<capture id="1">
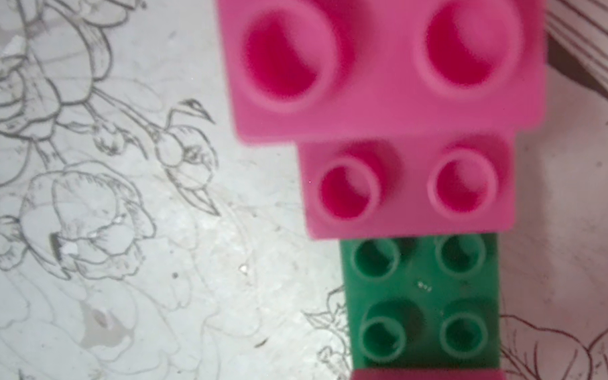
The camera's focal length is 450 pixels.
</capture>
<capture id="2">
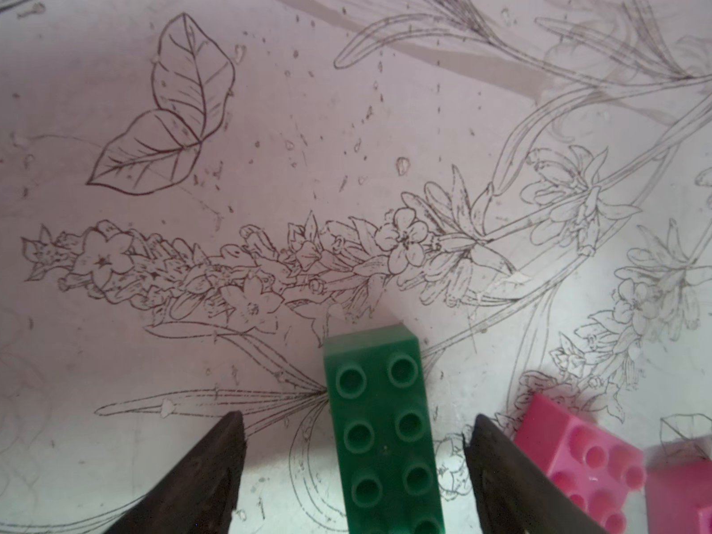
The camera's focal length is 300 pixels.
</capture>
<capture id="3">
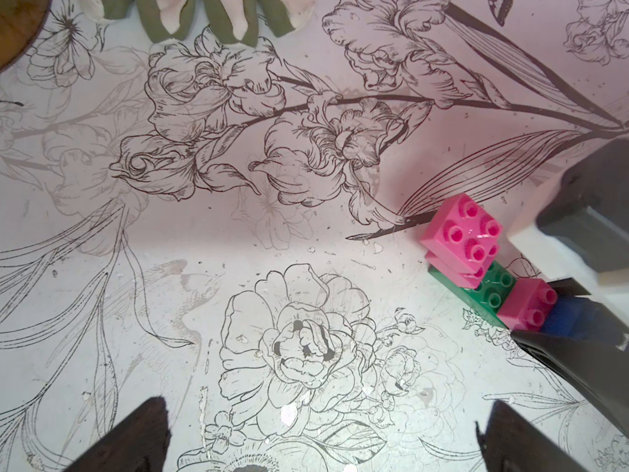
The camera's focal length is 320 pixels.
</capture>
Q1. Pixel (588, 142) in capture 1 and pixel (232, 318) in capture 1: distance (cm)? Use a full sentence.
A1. The segment joining pixel (588, 142) in capture 1 and pixel (232, 318) in capture 1 has a length of 9.6 cm.

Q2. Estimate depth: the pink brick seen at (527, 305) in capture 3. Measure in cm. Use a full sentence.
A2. The distance between the camera and the pink brick seen at (527, 305) in capture 3 comes out to 19.6 cm.

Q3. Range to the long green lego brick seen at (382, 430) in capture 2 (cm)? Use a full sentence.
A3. Seen from the camera, the long green lego brick seen at (382, 430) in capture 2 lies at a depth of 9.6 cm.

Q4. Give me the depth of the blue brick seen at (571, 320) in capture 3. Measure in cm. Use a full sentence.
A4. The estimated depth of the blue brick seen at (571, 320) in capture 3 from the camera is 17.7 cm.

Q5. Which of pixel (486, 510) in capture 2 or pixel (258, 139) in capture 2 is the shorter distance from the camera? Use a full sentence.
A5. Between pixel (258, 139) in capture 2 and pixel (486, 510) in capture 2, the nearer to the camera turns out to be pixel (486, 510) in capture 2.

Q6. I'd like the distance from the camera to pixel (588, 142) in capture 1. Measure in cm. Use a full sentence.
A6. Pixel (588, 142) in capture 1 has a depth from the camera of 8.9 cm.

